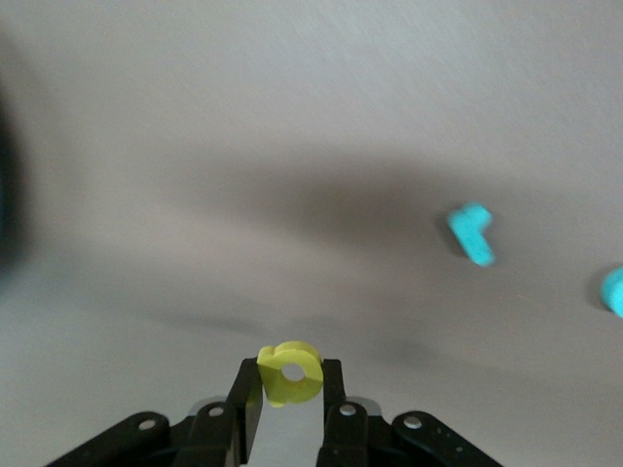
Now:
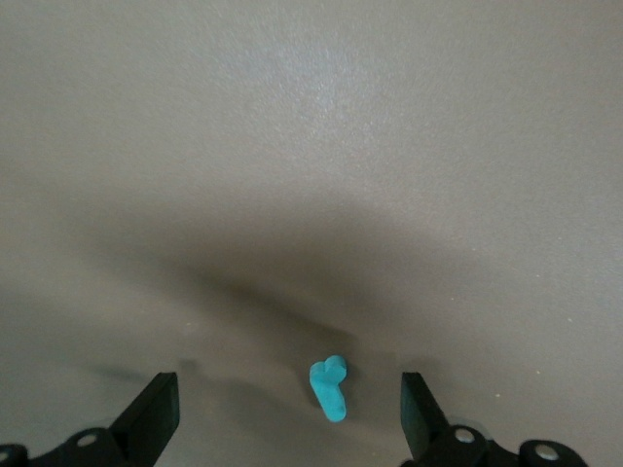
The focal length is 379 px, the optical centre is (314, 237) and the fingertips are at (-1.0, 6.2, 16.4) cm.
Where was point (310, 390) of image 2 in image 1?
[452, 236]
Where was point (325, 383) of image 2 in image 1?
[466, 229]
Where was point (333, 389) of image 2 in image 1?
[476, 234]
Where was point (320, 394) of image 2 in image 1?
[465, 238]
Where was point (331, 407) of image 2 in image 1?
[477, 251]
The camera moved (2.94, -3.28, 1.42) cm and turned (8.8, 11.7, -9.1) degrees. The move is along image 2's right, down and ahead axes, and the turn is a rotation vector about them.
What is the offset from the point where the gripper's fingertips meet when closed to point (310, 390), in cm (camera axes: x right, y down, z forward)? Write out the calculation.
Match in image 1: (452, 236)
Lens distortion: small
Without the rotation = (452, 236) rotated by (-8.8, -11.7, 9.1) degrees = (365, 308)
Shift in y = 308 - 390 = -82 px
Pixels from centre = 308 - 237 = 71 px
Depth = (focal length · move down - pixels from centre · move ahead) / shift = (379 · (-3.28) - 71 · 1.42) / (-82) = (-1243.12 - 100.82) / (-82) = -1343.94 / (-82) = 16.4 cm
Right of the camera = (x - centre x) · depth / focal length = (310 - 314) · 16.4 / 379 = -0.2 cm
Down from the camera = (y - centre y) · depth / focal length = (390 - 237) · 16.4 / 379 = 6.6 cm
Offset = (right, down, depth) - fingertips = (-0.2, 6.6, 16.4) - (-1.0, 6.2, 16.4) = (0.8, 0.4, 0.0) cm
Between the fingers? yes
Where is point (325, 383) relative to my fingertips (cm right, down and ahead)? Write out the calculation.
Match in image 1: (466, 229)
Lens distortion: small
Without the rotation = (466, 229) rotated by (-8.8, -11.7, 9.1) degrees = (378, 303)
Shift in y = 303 - 383 = -80 px
Pixels from centre = 303 - 237 = 66 px
Depth = (focal length · move down - pixels from centre · move ahead) / shift = (379 · (-3.28) - 66 · 1.42) / (-80) = (-1243.12 - 93.72) / (-80) = -1336.84 / (-80) = 16.7 cm
Right of the camera = (x - centre x) · depth / focal length = (325 - 314) · 16.7 / 379 = 0.5 cm
Down from the camera = (y - centre y) · depth / focal length = (383 - 237) · 16.7 / 379 = 6.4 cm
Offset = (right, down, depth) - fingertips = (0.5, 6.4, 16.7) - (-1.0, 6.2, 16.4) = (1.5, 0.2, 0.3) cm
Between the fingers? yes
